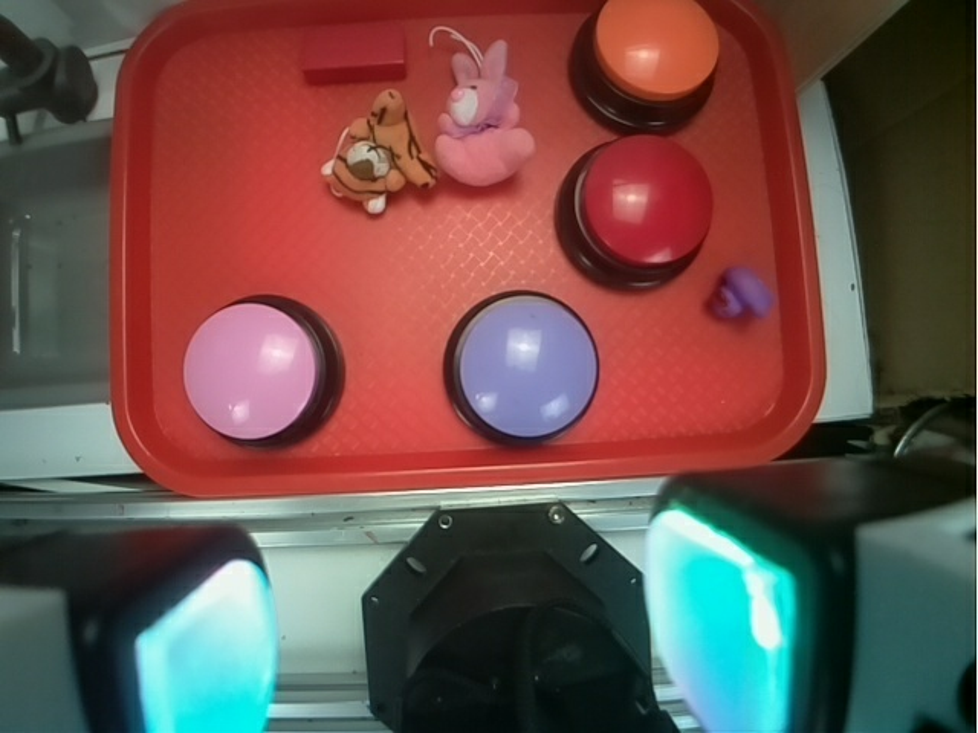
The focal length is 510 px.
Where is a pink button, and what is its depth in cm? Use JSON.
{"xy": [254, 373], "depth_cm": 24.7}
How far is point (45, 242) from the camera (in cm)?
28.9
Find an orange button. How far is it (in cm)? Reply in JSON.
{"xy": [653, 49], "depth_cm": 26.8}
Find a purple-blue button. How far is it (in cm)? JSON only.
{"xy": [523, 362], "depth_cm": 25.4}
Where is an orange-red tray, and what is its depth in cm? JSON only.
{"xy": [413, 246], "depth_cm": 29.4}
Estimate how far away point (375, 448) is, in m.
0.287
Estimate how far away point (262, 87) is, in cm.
29.4
